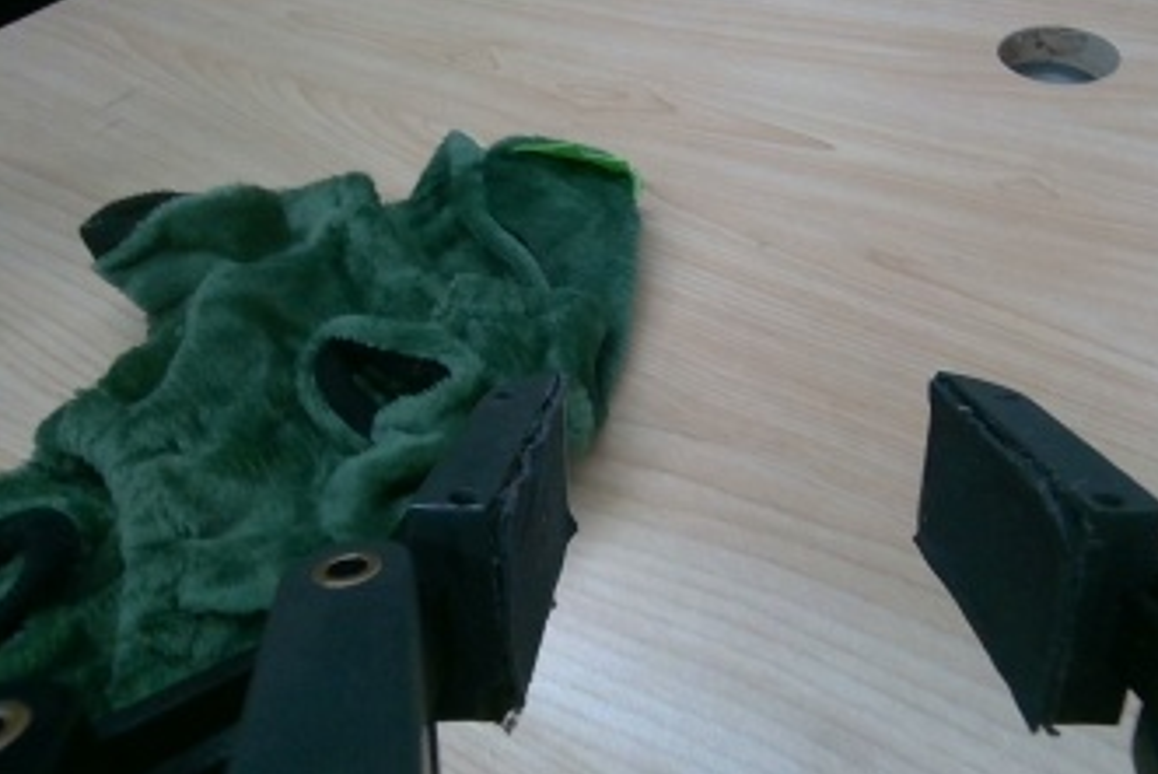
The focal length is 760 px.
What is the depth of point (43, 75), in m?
0.401
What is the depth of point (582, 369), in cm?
19.6
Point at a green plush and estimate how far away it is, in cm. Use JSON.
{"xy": [309, 390], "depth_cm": 20.4}
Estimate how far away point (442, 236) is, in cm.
26.3
